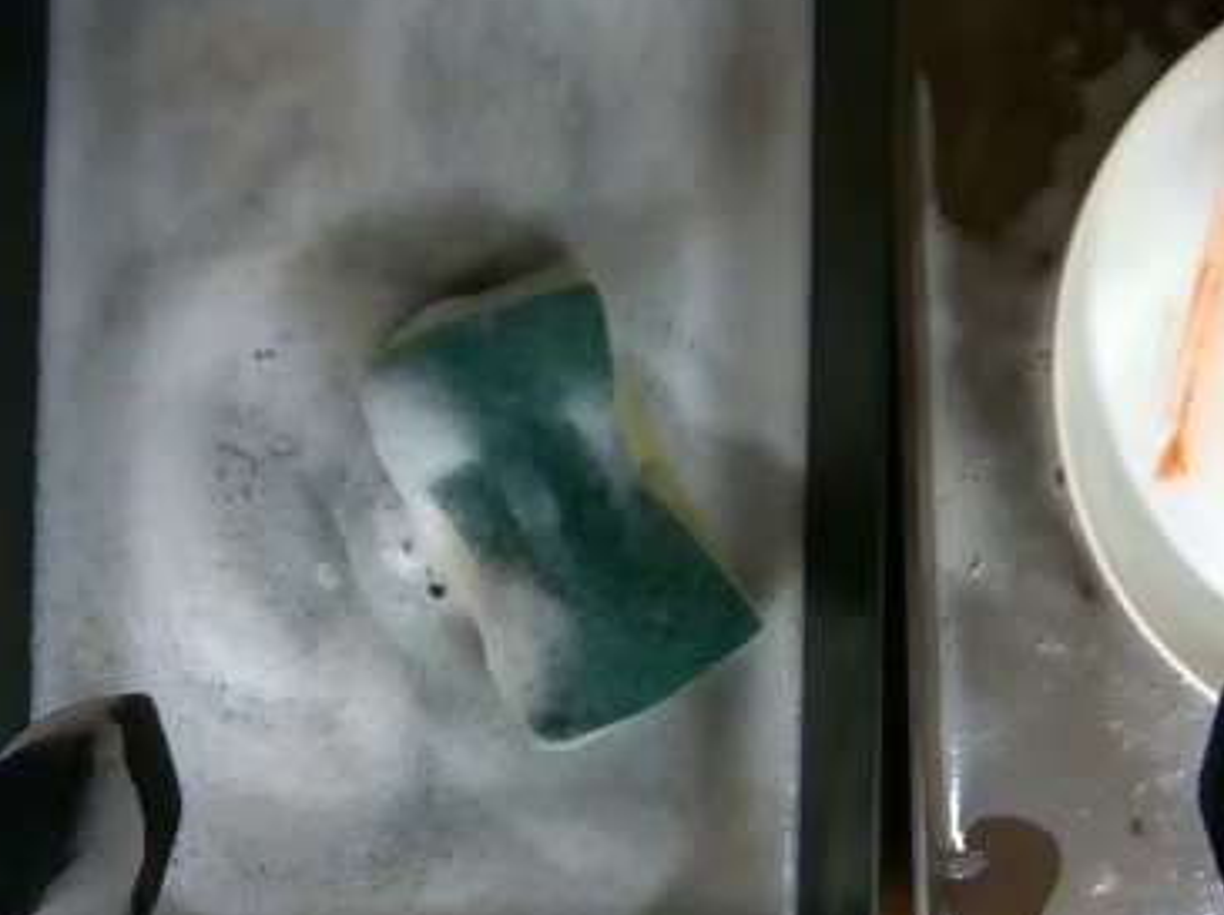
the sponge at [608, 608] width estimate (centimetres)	5
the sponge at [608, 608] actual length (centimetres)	9
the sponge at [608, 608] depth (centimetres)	22
